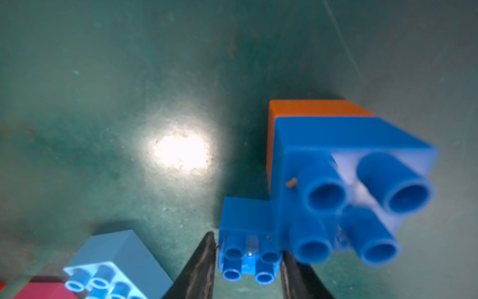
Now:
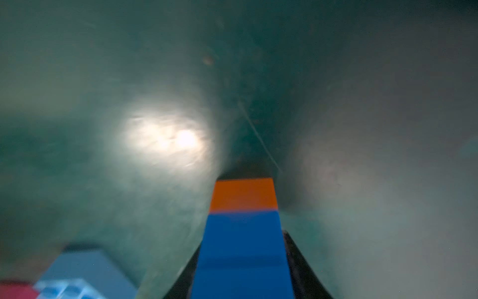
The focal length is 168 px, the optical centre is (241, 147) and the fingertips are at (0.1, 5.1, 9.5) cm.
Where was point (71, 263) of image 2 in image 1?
[99, 246]
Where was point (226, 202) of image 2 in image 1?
[297, 110]
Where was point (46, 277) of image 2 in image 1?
[74, 264]
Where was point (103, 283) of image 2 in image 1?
[135, 270]
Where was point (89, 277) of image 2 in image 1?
[120, 262]
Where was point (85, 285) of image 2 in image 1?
[116, 271]
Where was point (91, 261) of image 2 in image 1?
[121, 243]
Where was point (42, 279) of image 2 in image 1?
[70, 265]
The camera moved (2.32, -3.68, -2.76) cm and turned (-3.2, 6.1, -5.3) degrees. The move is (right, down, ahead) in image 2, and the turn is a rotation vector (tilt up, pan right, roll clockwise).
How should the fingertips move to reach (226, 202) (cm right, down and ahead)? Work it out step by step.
In image 1: (297, 110)
Lens distortion: small
Without the rotation = (297, 110) rotated by (3.2, -6.1, 5.3) degrees = (282, 106)
Parallax in y = 106 - 202 = -96 px
Pixels from centre = 106 - 147 = -41 px
Depth = (focal length * move down - pixels from centre * move ahead) / parallax = (168 * (-3.68) - (-41) * (-2.76)) / (-96) = (-618.24 - 113.16) / (-96) = -731.4 / (-96) = 7.6 cm
Right of the camera ~ -0.7 cm
Down from the camera ~ 2.3 cm
Offset = (right, down, depth) - fingertips = (-0.7, 2.3, 7.6) - (0.1, 5.1, 9.5) = (-0.8, -2.8, -1.9) cm
Would closing now pinch that exact spot? no
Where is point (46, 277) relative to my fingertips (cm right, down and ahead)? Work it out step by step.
In image 1: (74, 264)
Lens distortion: small
Without the rotation = (74, 264) rotated by (3.2, -6.1, 5.3) degrees = (30, 246)
Parallax in y = 246 - 277 = -31 px
Pixels from centre = 246 - 147 = 99 px
Depth = (focal length * move down - pixels from centre * move ahead) / parallax = (168 * (-3.68) - 99 * (-2.76)) / (-31) = (-618.24 - (-273.24)) / (-31) = -345 / (-31) = 11.1 cm
Right of the camera ~ -13.0 cm
Down from the camera ~ 8.1 cm
Offset = (right, down, depth) - fingertips = (-13.0, 8.1, 11.1) - (0.1, 5.1, 9.5) = (-13.1, 3.0, 1.6) cm
Would closing now pinch that exact spot? no
